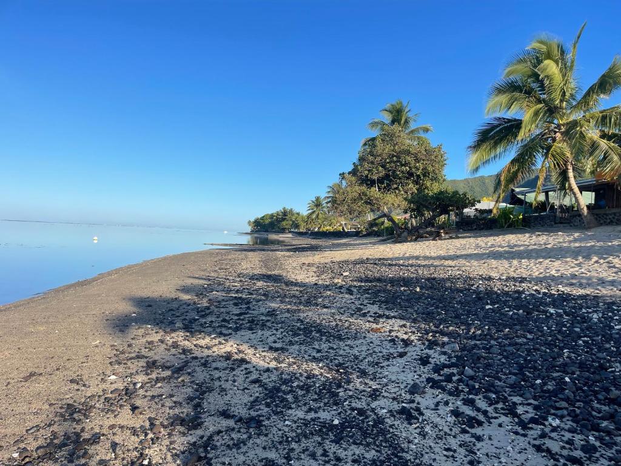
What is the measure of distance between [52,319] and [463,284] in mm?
10635

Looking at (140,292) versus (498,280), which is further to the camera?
(140,292)

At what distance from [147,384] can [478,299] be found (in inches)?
267

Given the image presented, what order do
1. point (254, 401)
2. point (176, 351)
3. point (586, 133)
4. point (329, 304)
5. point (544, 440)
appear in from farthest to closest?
point (586, 133)
point (329, 304)
point (176, 351)
point (254, 401)
point (544, 440)

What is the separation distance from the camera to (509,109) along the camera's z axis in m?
15.2

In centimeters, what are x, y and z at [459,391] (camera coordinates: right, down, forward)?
(174, 185, 385)

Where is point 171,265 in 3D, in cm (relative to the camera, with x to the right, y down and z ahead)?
(-852, 199, 2027)

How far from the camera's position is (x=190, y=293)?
438 inches

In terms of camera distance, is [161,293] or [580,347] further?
[161,293]

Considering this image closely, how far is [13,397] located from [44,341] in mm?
2646

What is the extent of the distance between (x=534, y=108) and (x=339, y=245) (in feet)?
66.8

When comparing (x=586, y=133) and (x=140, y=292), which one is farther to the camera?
(x=586, y=133)

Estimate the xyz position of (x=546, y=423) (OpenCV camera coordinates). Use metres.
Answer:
(2.26, 1.83, 3.17)

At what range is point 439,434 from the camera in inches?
124

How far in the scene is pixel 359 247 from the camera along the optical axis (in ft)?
82.5

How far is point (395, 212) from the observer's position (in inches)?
1129

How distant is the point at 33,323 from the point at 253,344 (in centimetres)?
602

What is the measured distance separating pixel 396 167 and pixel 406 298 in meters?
21.5

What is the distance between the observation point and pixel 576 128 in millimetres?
13883

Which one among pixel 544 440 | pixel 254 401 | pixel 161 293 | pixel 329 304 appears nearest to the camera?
pixel 544 440

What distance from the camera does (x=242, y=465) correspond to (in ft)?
9.49

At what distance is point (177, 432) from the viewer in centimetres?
338

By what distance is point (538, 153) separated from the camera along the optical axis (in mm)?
15453
